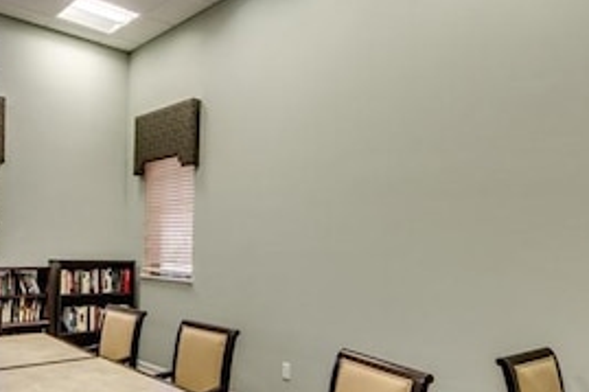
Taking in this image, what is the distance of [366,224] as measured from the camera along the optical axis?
3.58 metres

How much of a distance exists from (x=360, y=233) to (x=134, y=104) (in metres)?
3.08

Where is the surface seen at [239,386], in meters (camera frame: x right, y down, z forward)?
(-0.46, 1.53, 4.20)

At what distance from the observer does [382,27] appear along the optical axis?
3671 mm

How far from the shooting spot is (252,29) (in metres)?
4.47

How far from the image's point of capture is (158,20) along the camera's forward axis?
5.04 meters

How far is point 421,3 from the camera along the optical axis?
351 centimetres

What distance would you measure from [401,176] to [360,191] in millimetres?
299

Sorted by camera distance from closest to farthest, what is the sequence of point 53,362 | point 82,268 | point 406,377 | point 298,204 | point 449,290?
point 406,377
point 53,362
point 449,290
point 298,204
point 82,268

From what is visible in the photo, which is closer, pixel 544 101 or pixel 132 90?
pixel 544 101

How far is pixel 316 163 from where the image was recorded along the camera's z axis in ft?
12.8

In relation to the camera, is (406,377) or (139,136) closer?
(406,377)

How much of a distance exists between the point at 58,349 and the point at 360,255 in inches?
77.6

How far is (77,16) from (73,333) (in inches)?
116

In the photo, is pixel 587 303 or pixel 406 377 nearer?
pixel 406 377

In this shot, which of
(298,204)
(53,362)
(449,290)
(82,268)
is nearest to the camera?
(53,362)

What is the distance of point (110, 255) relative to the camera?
210 inches

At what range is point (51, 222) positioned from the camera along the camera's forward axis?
4.92m

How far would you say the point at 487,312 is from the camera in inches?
120

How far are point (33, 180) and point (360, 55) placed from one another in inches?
124

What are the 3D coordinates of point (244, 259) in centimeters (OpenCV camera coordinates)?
(-44, 52, 431)

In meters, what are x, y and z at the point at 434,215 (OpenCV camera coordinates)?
(0.75, 0.13, 3.30)

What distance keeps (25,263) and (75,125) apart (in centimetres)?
146
